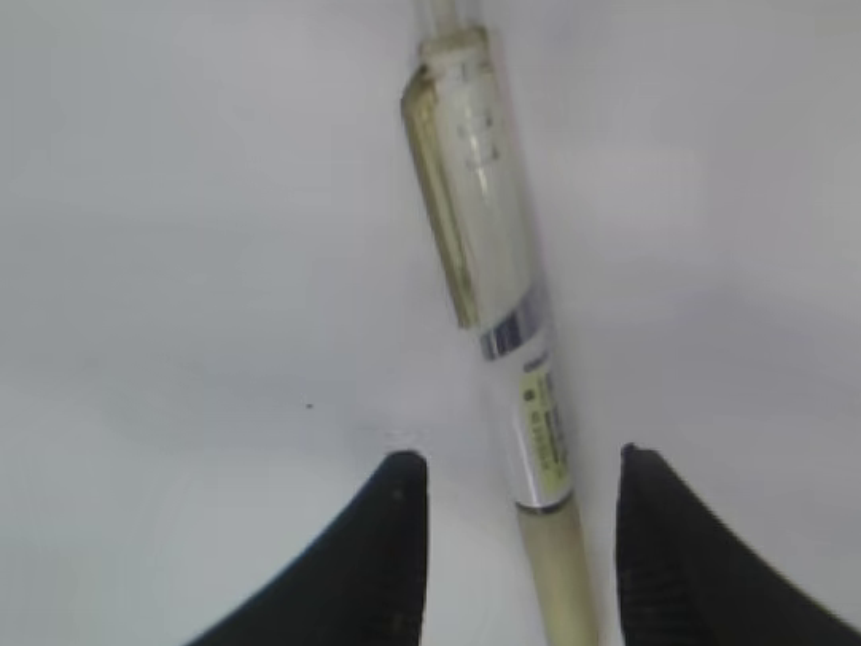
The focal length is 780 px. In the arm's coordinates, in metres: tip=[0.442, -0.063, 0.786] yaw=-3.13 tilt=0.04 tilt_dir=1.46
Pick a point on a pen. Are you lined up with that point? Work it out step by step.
Pen: at (502, 377)
Spot straight below the gripper: (524, 440)
Error right in the image ≈ -0.004 m
Error up in the image ≈ 0.012 m
Image right, in the arm's axes = (cos(yaw), sin(yaw)) = (cos(-3.13), sin(-3.13)) = (-1.000, -0.012)
Image up, in the arm's axes = (-sin(yaw), cos(yaw)) = (0.012, -1.000)
Move = error right × image right + error up × image up = -0.004 × (-1.000, -0.012) + 0.012 × (0.012, -1.000) = (0.004, -0.012) m
New position = tip + move = (0.442, -0.063) + (0.004, -0.012) = (0.446, -0.075) m
Distance to move = √(0.004² + (-0.012)²) = 0.013 m
Lined up (within 0.02 m)? 0.013 < 0.02, so yes
